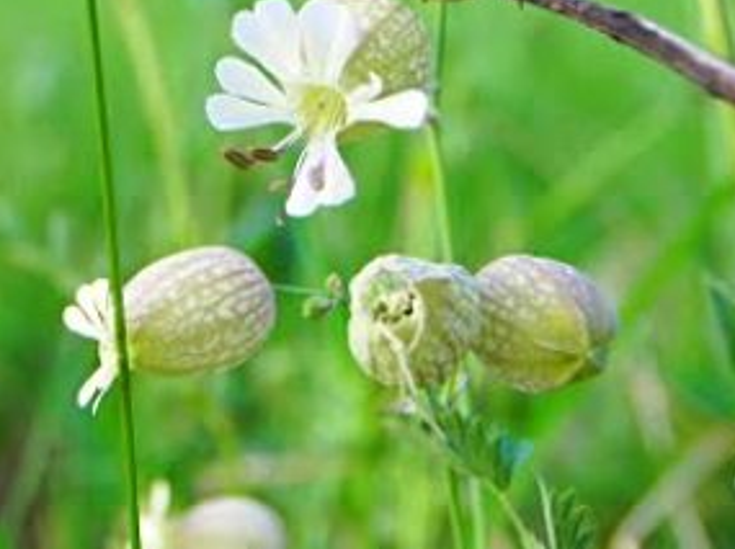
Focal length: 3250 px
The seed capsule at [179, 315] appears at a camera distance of three hundred twenty-two millimetres.
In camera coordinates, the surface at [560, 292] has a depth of three hundred six millimetres.
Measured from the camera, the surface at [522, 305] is three hundred eight millimetres away.
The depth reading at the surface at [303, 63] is three hundred six millimetres.
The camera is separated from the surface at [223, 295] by three hundred twenty-two millimetres.
